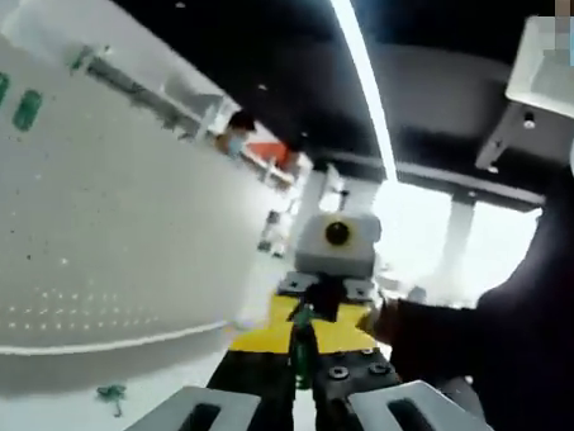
**Question:** Give me the depth of the spot at pixel (366, 179). [feet]
**Answer:** 18.5 ft

**Question:** How far into the scene is the spot at pixel (259, 83), counting from the camera in feet?
**Answer:** 10.1 ft

**Question:** Give the depth of the spot at pixel (354, 318) relative to the camera. [feet]
**Answer:** 0.5 ft

**Question:** what is distance of the spot at pixel (199, 218) to the camera
[feet]
**Answer:** 1.6 ft

**Question:** Determine whether the spot at pixel (188, 85) is located at a distance greater than 13 ft from the camera. Yes or no?
**Answer:** no

